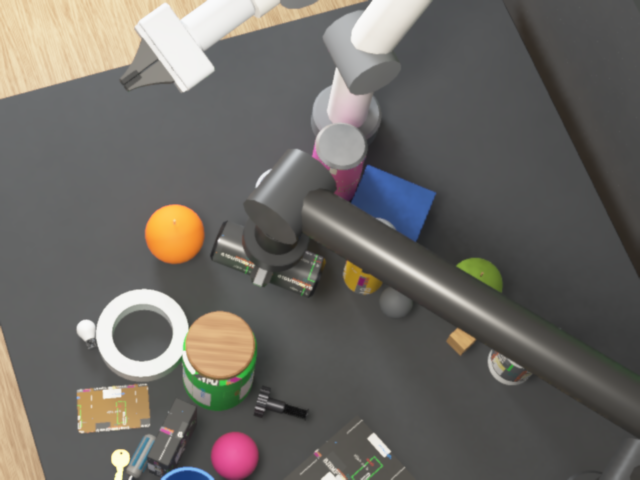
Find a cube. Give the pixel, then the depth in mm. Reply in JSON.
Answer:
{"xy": [460, 341], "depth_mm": 1530}

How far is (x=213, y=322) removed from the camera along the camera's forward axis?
54.61 inches

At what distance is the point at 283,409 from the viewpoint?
1476mm

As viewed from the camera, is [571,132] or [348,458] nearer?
[348,458]

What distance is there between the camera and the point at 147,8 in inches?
96.66

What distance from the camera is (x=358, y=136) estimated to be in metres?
1.519

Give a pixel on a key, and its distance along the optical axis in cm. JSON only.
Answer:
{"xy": [120, 462], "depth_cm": 145.4}

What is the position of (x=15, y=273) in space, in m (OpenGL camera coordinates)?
(-0.386, -0.042, -1.535)

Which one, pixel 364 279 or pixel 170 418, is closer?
pixel 170 418

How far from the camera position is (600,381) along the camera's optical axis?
115.3 centimetres

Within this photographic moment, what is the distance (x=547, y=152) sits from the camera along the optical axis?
5.499 ft

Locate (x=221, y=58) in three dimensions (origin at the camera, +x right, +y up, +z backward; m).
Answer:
(-0.137, 0.252, -1.684)

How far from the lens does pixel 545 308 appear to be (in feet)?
5.205

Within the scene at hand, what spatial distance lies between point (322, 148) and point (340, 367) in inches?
10.89

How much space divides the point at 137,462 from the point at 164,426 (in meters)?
0.081

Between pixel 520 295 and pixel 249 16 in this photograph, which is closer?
pixel 249 16

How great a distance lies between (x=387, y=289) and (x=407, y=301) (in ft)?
0.099

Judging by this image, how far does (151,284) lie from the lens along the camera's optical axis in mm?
1547

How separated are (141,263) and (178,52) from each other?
1.145 ft
